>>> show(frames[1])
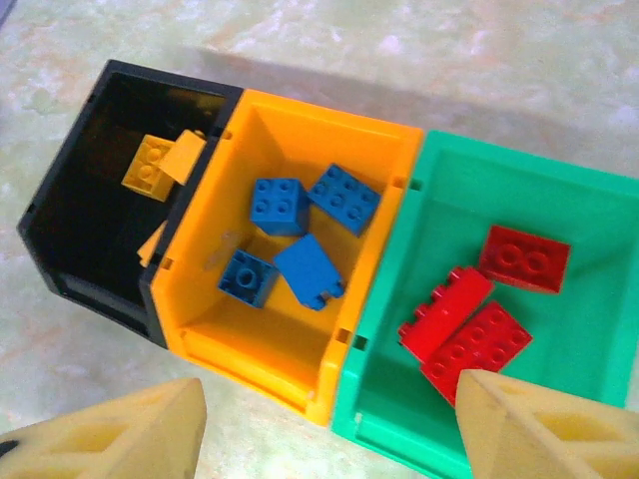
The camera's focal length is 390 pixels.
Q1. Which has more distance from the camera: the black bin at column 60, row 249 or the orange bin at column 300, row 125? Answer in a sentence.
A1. Between the orange bin at column 300, row 125 and the black bin at column 60, row 249, the object deeper in the scene is the black bin.

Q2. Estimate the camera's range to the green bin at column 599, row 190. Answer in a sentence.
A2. The camera is separated from the green bin at column 599, row 190 by 7.6 inches.

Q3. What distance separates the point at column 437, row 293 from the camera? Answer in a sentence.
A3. From the viewpoint of this photo, the point at column 437, row 293 is 9.4 inches away.

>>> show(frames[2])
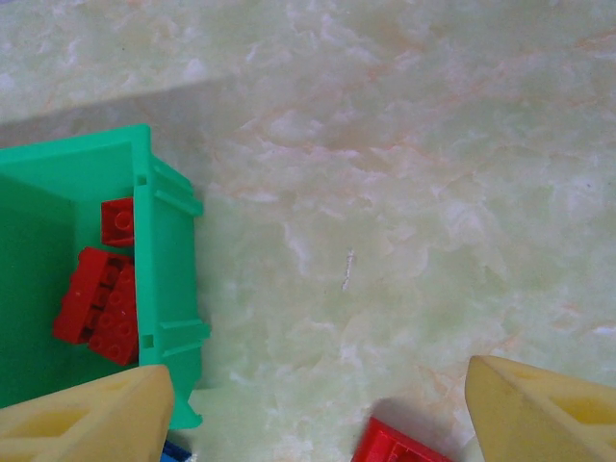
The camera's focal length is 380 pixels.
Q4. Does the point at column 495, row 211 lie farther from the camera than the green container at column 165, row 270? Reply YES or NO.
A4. YES

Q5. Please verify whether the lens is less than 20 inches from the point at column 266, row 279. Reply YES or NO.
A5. YES

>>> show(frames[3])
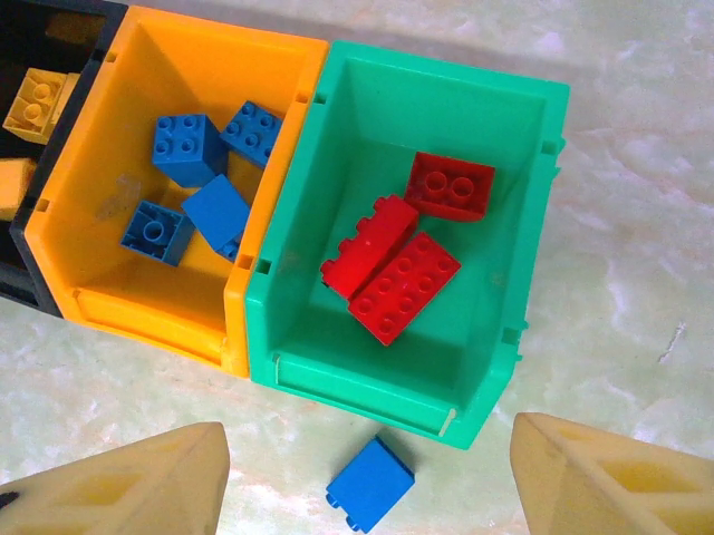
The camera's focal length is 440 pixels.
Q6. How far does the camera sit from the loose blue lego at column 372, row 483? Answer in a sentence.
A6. The camera sees the loose blue lego at column 372, row 483 at a depth of 9.2 inches.

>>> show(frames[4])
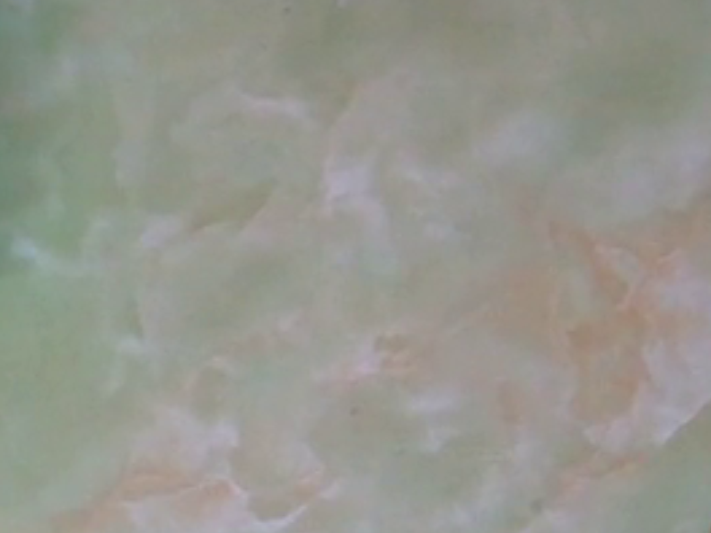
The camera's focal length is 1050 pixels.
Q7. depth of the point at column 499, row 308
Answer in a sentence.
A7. The distance between the lens and the point at column 499, row 308 is 9.5 inches.

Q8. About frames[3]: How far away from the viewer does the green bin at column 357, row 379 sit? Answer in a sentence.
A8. The green bin at column 357, row 379 is at a depth of 8.6 inches.

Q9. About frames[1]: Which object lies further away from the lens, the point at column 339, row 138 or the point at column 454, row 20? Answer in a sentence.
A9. Between the point at column 339, row 138 and the point at column 454, row 20, the one lying at greater depth is the point at column 454, row 20.

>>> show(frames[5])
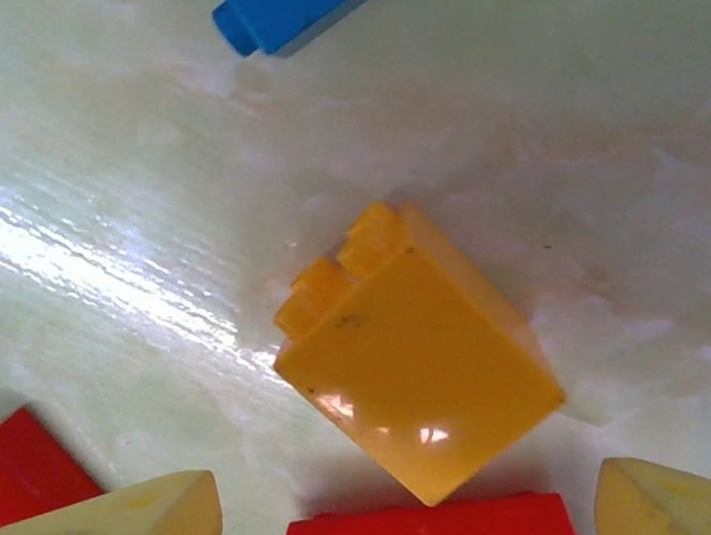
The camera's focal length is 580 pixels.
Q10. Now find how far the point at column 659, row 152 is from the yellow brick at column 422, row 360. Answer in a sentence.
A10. The yellow brick at column 422, row 360 and the point at column 659, row 152 sit about 2.5 inches from each other.

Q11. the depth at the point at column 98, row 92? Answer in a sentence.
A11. The point at column 98, row 92 lies at roughly 4.5 inches from the camera.

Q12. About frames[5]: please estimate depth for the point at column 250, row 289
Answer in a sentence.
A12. The point at column 250, row 289 has a depth from the camera of 4.9 inches.

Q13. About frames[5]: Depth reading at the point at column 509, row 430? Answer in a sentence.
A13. The distance between the lens and the point at column 509, row 430 is 3.8 inches.

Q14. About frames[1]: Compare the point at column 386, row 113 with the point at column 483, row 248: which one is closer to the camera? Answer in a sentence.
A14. The nearer to the camera, of the point at column 386, row 113 and the point at column 483, row 248, is the point at column 483, row 248.

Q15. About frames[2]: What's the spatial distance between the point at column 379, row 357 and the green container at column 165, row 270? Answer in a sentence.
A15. The straight-line distance between the point at column 379, row 357 and the green container at column 165, row 270 is 5.8 inches.

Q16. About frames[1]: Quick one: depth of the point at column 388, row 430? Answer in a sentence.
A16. The range from the camera to the point at column 388, row 430 is 8.4 inches.

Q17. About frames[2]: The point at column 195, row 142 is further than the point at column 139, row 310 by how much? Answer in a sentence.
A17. The distance from the camera to the point at column 195, row 142 minus the distance to the point at column 139, row 310 comes out to 4.0 inches.

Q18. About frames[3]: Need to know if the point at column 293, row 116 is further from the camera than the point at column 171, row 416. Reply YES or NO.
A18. NO

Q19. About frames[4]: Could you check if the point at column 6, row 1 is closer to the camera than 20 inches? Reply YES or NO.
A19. YES

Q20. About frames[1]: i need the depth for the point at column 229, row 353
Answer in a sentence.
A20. In camera coordinates, the point at column 229, row 353 has a depth of 9.6 inches.

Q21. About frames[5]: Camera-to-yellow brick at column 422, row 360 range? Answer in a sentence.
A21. The range from the camera to the yellow brick at column 422, row 360 is 3.7 inches.

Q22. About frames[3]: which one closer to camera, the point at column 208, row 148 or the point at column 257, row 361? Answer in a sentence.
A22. Of the point at column 208, row 148 and the point at column 257, row 361, nearest the camera position is the point at column 257, row 361.

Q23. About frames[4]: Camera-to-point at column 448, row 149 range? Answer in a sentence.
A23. The point at column 448, row 149 lies at roughly 9.4 inches from the camera.

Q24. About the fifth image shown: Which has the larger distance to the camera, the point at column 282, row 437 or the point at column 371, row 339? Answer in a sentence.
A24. Comparing the point at column 371, row 339 and the point at column 282, row 437, the more distant object is the point at column 282, row 437.

